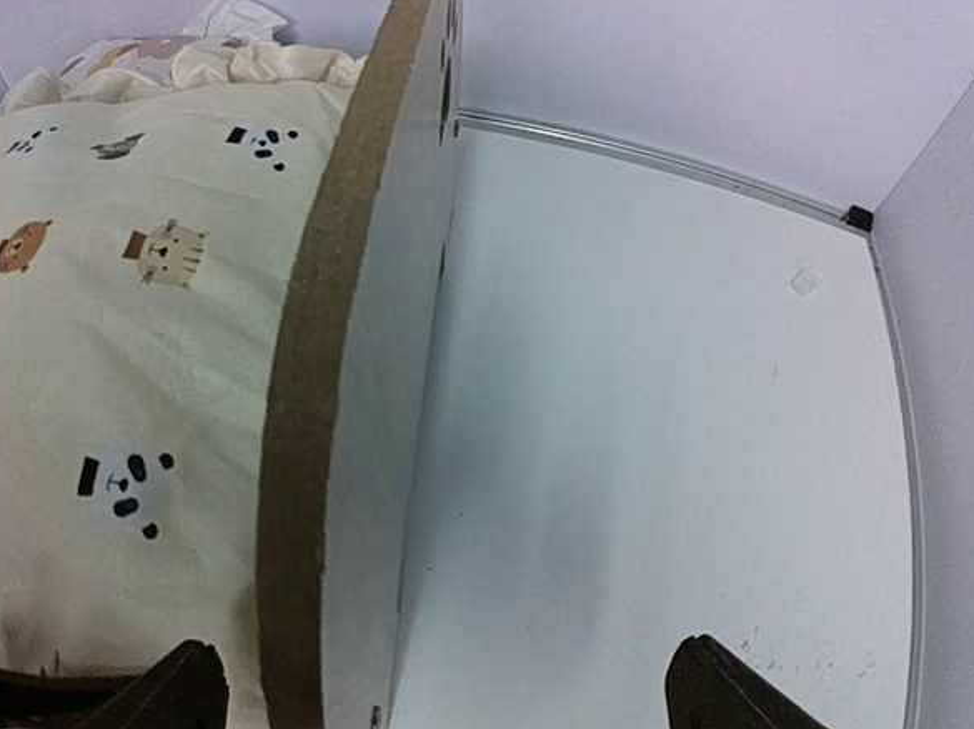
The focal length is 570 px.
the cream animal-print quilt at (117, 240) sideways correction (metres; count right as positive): -0.123
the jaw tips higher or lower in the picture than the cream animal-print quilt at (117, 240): lower
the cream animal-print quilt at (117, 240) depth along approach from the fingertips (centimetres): 13.1
